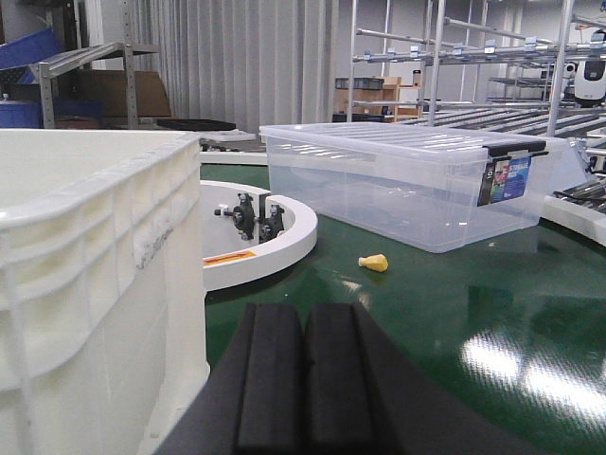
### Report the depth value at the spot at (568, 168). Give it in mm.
1452 millimetres

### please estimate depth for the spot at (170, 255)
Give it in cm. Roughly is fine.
36 centimetres

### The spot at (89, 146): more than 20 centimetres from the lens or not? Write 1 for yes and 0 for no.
1

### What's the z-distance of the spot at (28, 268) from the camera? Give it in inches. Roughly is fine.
6 inches

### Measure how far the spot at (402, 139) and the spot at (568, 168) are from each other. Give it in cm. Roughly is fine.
71 centimetres

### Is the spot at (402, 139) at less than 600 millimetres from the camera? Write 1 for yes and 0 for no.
0

